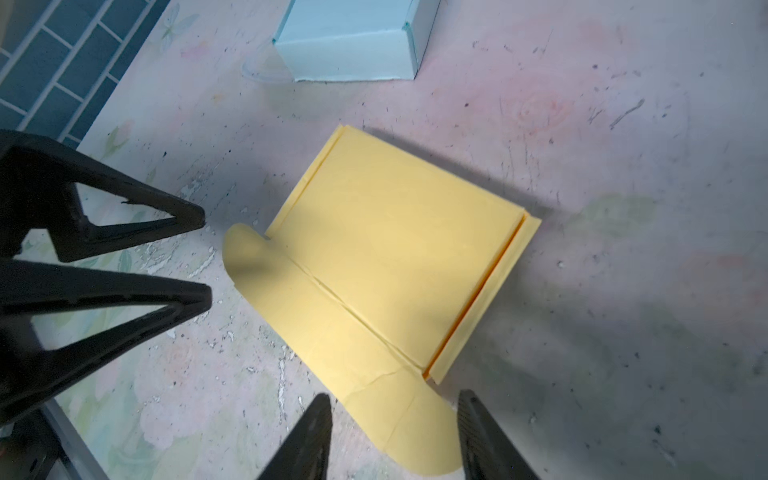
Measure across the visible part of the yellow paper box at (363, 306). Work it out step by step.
Real size ≈ 14.2 cm
Edge pixels: (326, 385), (431, 164)
Size in the image = √((431 − 326)² + (385 − 164)²) = 245 px
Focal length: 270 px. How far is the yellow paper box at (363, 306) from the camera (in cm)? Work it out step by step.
Distance = focal length × real size ÷ size in the image = 270 × 14.2 ÷ 245 = 15.6 cm
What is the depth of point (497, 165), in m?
0.209
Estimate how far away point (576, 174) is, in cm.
18.9
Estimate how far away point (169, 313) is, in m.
0.131
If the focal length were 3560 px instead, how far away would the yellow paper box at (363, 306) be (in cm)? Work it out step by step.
Distance = focal length × real size ÷ size in the image = 3560 × 14.2 ÷ 245 = 206.3 cm
